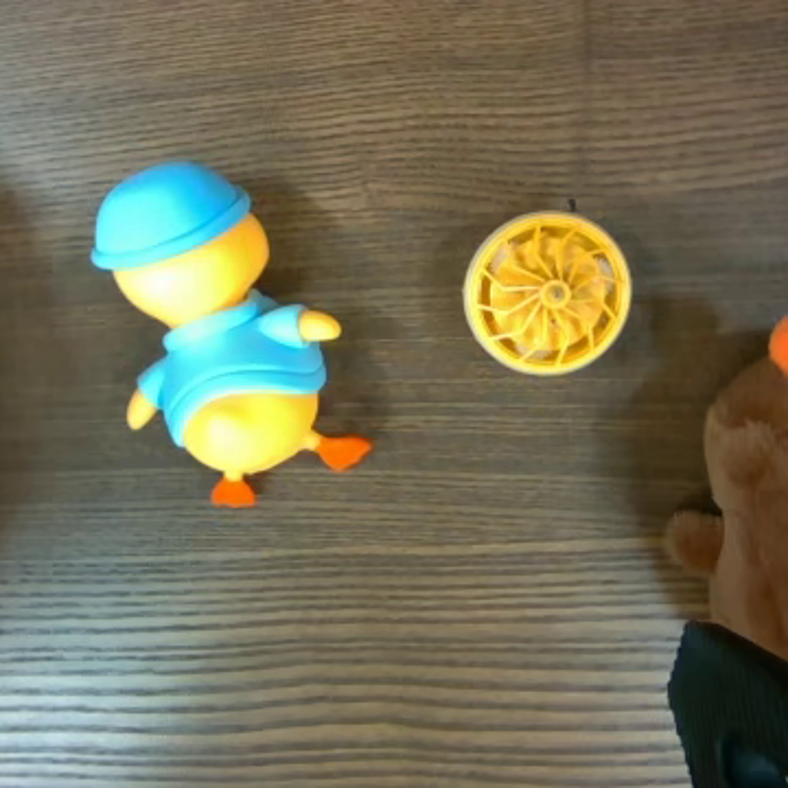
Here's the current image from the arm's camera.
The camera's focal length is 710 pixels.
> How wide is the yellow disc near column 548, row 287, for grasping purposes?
5.2 cm
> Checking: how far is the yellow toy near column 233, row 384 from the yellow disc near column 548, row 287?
10.1 cm
